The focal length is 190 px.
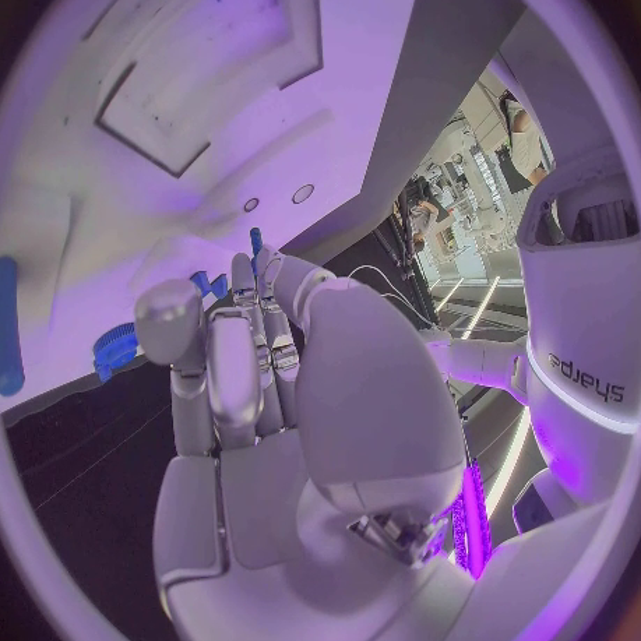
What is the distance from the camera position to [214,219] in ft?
0.36

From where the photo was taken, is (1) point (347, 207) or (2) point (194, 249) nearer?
(2) point (194, 249)

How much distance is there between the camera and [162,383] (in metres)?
0.62

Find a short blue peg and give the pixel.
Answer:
[254, 239]

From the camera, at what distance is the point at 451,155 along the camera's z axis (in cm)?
174.7

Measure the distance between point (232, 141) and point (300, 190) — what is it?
8.5 centimetres

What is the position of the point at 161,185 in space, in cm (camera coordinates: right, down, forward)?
(-7.7, -5.2, 6.1)

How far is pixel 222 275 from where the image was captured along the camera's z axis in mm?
187

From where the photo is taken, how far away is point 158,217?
74mm

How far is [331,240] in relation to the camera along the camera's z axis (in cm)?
41.4

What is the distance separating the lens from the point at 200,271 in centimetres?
14.9

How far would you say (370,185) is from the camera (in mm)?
239

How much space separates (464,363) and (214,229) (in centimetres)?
52.4

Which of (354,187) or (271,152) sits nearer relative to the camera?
(271,152)

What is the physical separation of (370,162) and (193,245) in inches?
7.45

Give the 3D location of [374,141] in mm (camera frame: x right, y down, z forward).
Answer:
(52, -135, 142)

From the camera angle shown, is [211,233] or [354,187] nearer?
[211,233]

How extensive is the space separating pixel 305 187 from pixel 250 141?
0.08m
